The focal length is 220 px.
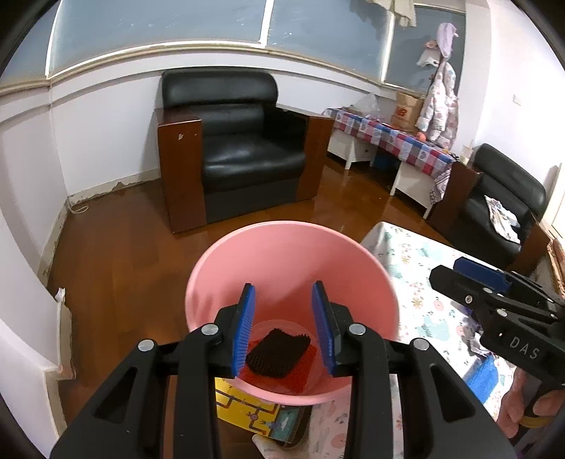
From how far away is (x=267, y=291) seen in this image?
333mm

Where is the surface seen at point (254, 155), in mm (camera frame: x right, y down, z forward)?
(-139, -370, 994)

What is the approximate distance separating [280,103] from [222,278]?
172.2 cm

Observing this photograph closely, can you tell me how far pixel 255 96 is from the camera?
1.231 metres

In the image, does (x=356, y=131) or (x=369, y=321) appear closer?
(x=369, y=321)

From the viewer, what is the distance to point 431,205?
1335 millimetres

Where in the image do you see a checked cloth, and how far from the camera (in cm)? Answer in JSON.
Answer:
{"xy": [392, 138], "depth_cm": 141.6}

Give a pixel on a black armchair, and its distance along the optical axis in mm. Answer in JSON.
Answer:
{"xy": [240, 148], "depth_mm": 1025}

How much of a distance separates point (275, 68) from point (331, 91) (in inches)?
26.15

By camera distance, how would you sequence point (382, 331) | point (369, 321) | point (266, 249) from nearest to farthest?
point (382, 331) < point (369, 321) < point (266, 249)

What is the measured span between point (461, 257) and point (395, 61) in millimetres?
2704

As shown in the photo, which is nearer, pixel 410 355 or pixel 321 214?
pixel 410 355

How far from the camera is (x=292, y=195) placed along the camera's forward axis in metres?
1.254

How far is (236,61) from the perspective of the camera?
3.711 ft

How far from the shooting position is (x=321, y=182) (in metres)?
1.638

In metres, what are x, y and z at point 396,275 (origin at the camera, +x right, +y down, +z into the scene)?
(0.162, 0.062, 0.278)

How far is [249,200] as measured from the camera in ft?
3.614

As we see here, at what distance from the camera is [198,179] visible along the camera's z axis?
86.4 cm

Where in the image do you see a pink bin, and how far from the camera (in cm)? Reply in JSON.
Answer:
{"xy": [247, 268], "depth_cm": 29.2}

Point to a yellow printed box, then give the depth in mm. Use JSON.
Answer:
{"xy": [247, 410], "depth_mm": 273}

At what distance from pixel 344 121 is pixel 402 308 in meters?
1.890
